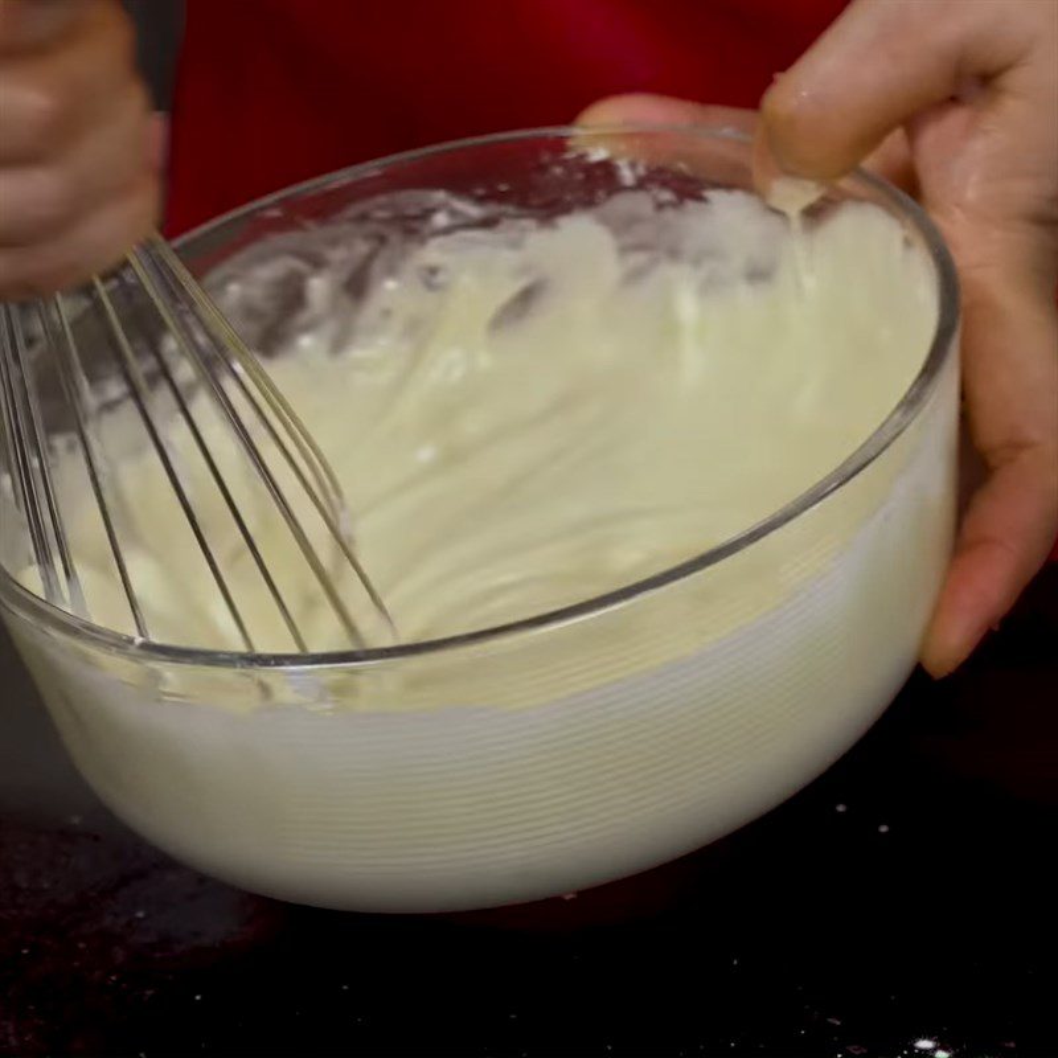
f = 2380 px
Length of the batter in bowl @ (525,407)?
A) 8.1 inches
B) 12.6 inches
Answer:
A)
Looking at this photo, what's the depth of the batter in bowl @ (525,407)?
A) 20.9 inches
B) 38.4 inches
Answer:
A)
